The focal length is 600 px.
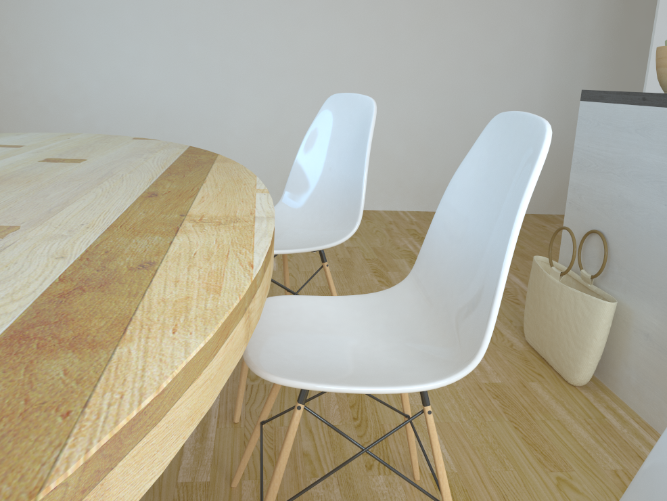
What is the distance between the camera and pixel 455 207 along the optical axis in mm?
1233

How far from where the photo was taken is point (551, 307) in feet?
6.75

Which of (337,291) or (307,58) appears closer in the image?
(337,291)

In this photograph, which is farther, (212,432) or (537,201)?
(537,201)

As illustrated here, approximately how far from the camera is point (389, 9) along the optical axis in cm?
408

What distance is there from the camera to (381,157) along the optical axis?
4.37m

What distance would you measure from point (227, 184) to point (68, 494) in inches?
35.0

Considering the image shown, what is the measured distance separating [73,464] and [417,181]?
4.24m

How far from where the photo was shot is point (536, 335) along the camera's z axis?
7.17 feet

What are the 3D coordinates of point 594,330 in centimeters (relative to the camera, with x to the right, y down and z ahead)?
(81, 25, 187)

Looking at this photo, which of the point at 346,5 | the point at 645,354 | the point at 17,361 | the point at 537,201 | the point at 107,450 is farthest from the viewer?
the point at 537,201

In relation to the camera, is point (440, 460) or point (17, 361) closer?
point (17, 361)

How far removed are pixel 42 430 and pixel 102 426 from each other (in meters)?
0.03

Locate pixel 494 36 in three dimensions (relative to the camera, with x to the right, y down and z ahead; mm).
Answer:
(1159, -1538, 4223)

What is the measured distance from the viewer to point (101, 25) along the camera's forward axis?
3.90m

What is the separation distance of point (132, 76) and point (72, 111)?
0.47 m

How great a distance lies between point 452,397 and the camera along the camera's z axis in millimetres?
1882

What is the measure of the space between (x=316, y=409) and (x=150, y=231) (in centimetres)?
110

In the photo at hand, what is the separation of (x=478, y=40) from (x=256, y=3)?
1.59 m

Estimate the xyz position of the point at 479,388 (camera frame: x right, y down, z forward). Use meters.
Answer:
(0.47, 0.44, 1.95)

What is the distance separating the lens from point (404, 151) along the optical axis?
4.38 metres

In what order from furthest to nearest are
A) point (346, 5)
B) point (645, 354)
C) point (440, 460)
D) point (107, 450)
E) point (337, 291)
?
point (346, 5) → point (337, 291) → point (645, 354) → point (440, 460) → point (107, 450)

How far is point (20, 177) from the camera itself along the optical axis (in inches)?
45.1
